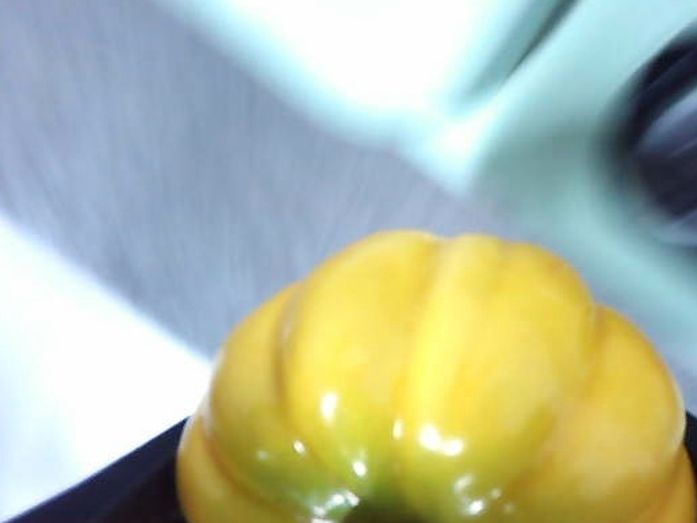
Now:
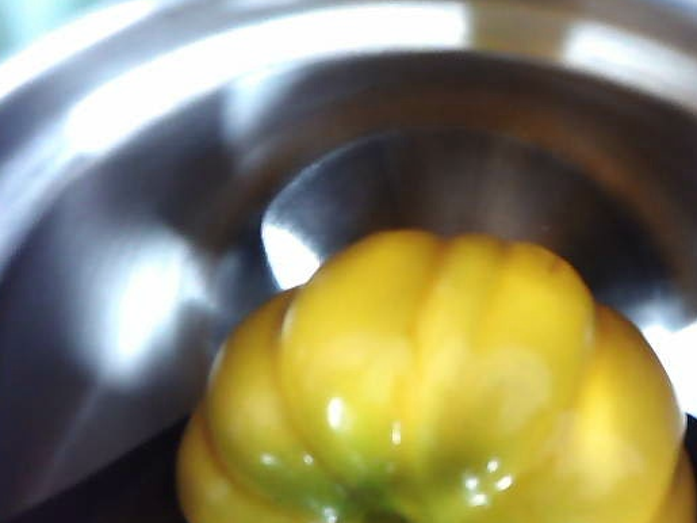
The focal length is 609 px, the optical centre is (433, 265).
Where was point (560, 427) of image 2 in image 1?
moved
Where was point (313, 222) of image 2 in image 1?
out of view
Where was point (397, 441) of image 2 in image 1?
moved
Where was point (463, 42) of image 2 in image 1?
out of view
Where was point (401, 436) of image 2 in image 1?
moved
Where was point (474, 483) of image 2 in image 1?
moved
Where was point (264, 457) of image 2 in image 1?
moved
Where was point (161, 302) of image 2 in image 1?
out of view
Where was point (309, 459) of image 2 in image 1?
moved
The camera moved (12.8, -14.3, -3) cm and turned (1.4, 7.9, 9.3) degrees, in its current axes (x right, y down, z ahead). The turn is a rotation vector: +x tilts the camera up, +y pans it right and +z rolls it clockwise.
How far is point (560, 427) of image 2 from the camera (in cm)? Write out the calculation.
In image 1: it moved, so can't triangulate
Depth by eye ≈ 7.5 cm
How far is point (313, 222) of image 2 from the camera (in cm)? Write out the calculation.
In image 1: out of view, so can't triangulate
Depth by eye ≈ 13.8 cm
